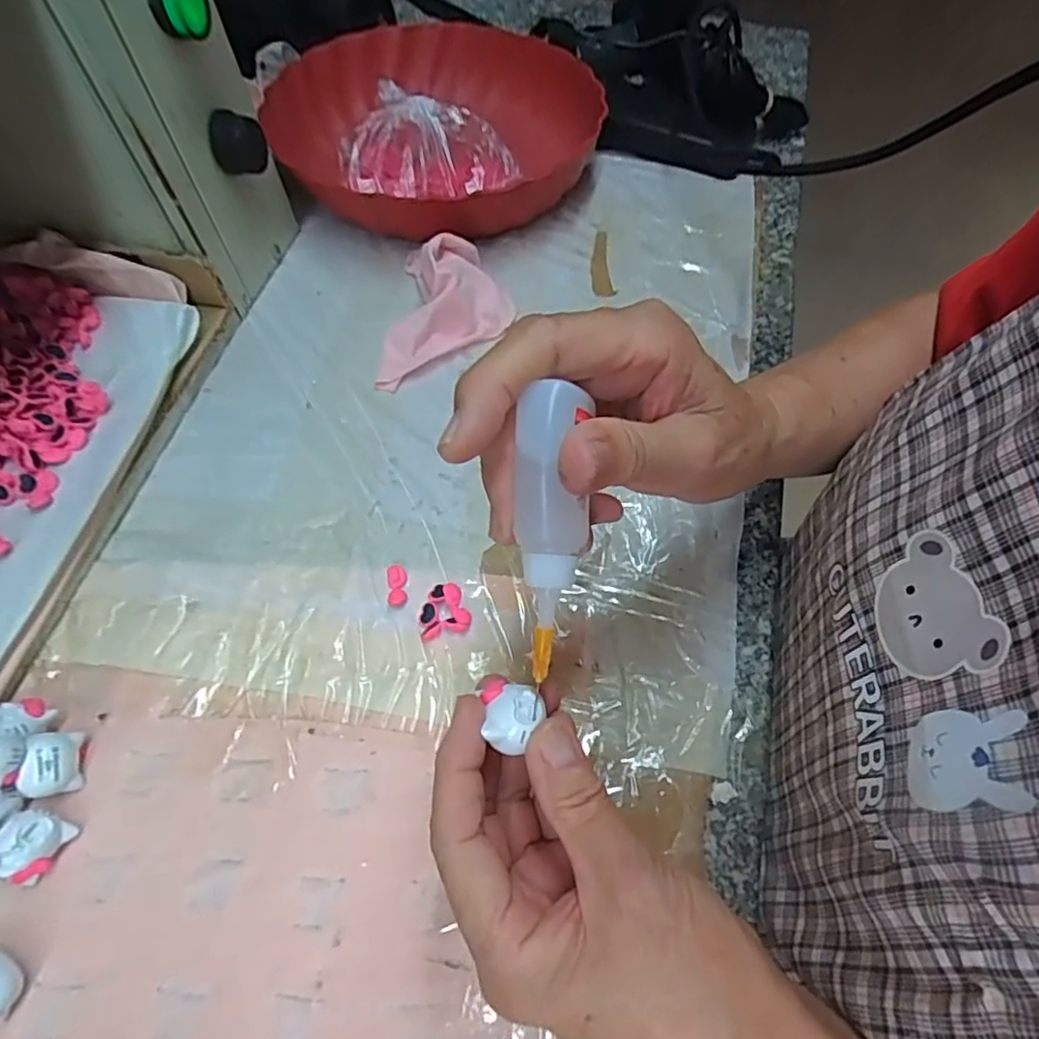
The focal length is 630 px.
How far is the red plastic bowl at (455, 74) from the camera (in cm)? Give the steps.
Edges: (259, 114), (606, 114)
True size ≈ 25.9 cm
Size in pixels = 606 - 259 = 347 px
Distance from the camera = focal length * true size / size in pixels = 630 * 25.9 / 347 = 47.0 cm
